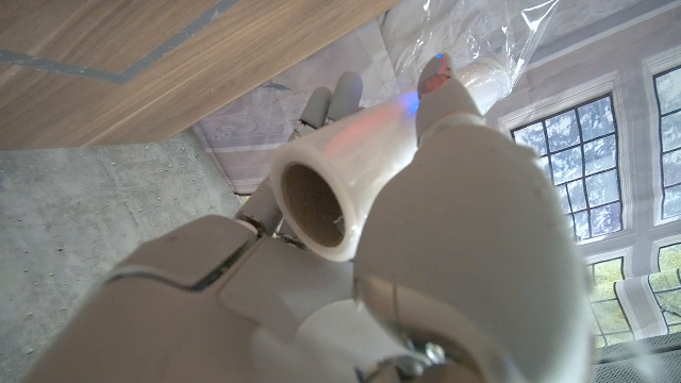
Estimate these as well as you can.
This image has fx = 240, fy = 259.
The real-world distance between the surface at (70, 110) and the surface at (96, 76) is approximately 8.8 centimeters.
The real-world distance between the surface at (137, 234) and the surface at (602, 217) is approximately 97.1 centimeters.
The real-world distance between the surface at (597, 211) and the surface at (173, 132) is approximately 95.8 centimeters.
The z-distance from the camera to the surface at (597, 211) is 49.3 centimeters.
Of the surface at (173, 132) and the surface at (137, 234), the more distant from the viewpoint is the surface at (173, 132).
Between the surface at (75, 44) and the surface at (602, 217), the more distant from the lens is the surface at (602, 217).
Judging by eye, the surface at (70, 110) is 32.8 centimeters from the camera.
